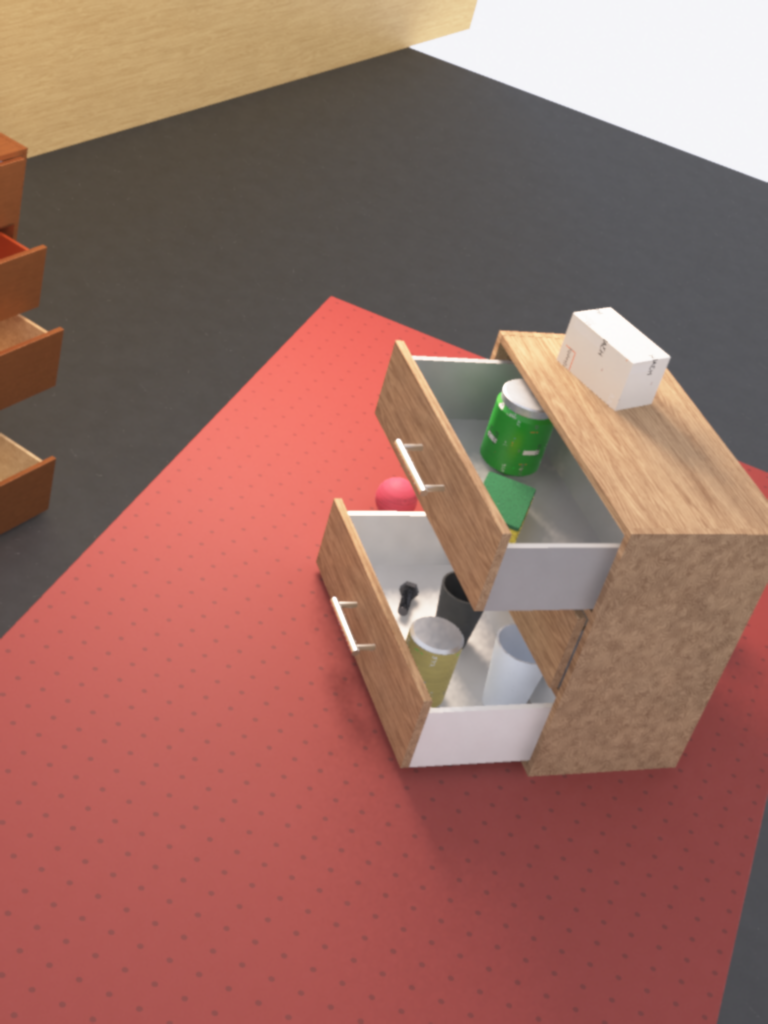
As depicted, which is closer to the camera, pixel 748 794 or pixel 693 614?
pixel 693 614

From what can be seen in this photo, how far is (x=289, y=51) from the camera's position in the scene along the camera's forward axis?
6.05 meters

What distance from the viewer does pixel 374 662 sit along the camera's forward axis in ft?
6.95

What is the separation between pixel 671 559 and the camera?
6.279 feet

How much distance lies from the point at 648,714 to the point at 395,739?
337 millimetres

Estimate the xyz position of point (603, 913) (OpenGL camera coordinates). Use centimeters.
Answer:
(26.8, -49.0, -194.0)

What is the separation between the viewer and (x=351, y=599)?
86.58 inches

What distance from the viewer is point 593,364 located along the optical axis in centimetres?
210.4

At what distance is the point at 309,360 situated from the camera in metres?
2.81

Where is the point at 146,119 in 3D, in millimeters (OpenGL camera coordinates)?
(-825, 1363, -5525)

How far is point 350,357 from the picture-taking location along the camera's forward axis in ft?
9.37

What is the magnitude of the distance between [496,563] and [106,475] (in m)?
2.17

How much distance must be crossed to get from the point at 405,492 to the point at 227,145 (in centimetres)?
339.8

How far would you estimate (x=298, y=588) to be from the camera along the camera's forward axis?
2.29m

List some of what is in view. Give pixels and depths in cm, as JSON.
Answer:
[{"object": "bolt", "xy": [407, 597], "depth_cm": 228.5}, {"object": "cup", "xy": [510, 670], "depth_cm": 210.1}]

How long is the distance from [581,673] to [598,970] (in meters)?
0.36

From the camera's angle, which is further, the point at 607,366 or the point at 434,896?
the point at 607,366

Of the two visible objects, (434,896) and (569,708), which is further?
(569,708)
